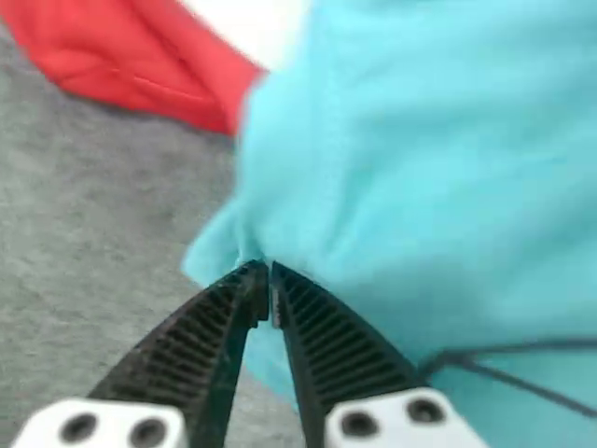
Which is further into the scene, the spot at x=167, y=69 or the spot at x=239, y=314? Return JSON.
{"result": "spot at x=167, y=69"}
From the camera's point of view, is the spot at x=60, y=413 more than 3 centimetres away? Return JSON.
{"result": true}
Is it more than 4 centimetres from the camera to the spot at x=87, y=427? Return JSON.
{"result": true}
